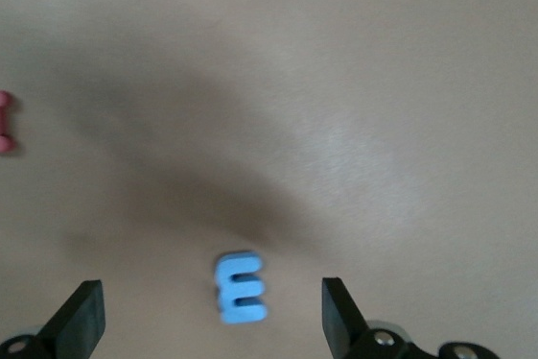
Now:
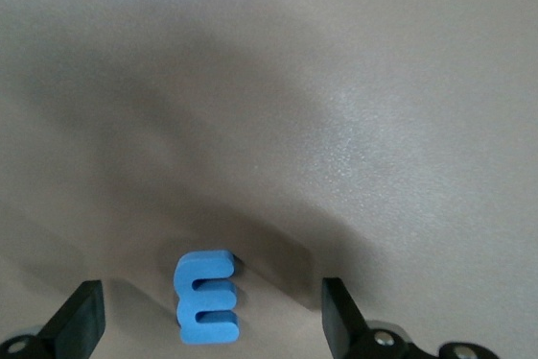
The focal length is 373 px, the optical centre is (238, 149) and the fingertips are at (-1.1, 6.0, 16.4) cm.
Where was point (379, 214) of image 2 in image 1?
[363, 220]
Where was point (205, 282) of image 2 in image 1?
[240, 276]
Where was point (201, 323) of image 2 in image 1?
[237, 306]
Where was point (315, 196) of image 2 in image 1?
[315, 209]
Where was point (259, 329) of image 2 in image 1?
[280, 310]
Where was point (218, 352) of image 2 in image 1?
[250, 328]
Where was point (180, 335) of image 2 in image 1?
[221, 317]
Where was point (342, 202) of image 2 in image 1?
[336, 212]
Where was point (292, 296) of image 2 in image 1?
[305, 284]
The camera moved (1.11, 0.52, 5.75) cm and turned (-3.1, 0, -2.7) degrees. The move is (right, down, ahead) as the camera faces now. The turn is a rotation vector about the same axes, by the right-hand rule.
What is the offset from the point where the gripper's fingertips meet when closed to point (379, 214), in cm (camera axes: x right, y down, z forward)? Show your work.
Match in image 1: (363, 220)
Lens distortion: small
With the camera's turn undone = (363, 220) rotated by (3.1, 0, 2.7) degrees = (359, 205)
Parallax in x = 359 − 379 = -20 px
Pixels from centre = 359 − 238 = 121 px
Depth = (focal length × move right − pixels from centre × move ahead) ÷ parallax = (373 × 1.11 − 121 × 5.75) ÷ (-20) = (414.03 − 695.75) ÷ (-20) = -281.72 ÷ (-20) = 14.1 cm
Right of the camera = (x − centre x) × depth ÷ focal length = (379 − 238) × 14.1 ÷ 373 = 5.3 cm
Down from the camera = (y − centre y) × depth ÷ focal length = (214 − 149) × 14.1 ÷ 373 = 2.5 cm
From the fingertips = (right, down, depth) − fingertips = (5.3, 2.5, 14.1) − (-1.1, 6.0, 16.4) = (6.4, -3.5, -2.3) cm
Is that point where the fingertips would close? no
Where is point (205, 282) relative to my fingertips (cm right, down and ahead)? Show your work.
Match in image 1: (240, 276)
Lens distortion: small
With the camera's turn undone = (240, 276) rotated by (3.1, 0, 2.7) degrees = (235, 254)
Parallax in x = 235 − 205 = 30 px
Pixels from centre = 235 − 238 = -3 px
Depth = (focal length × move right − pixels from centre × move ahead) ÷ parallax = (373 × 1.11 − (-3) × 5.75) ÷ 30 = (414.03 − (-17.25)) ÷ 30 = 431.28 ÷ 30 = 14.4 cm
Right of the camera = (x − centre x) × depth ÷ focal length = (205 − 238) × 14.4 ÷ 373 = -1.3 cm
Down from the camera = (y − centre y) × depth ÷ focal length = (282 − 149) × 14.4 ÷ 373 = 5.1 cm
From the fingertips = (right, down, depth) − fingertips = (-1.3, 5.1, 14.4) − (-1.1, 6.0, 16.4) = (-0.2, -0.9, -2.0) cm
Is that point where the fingertips would close? maybe
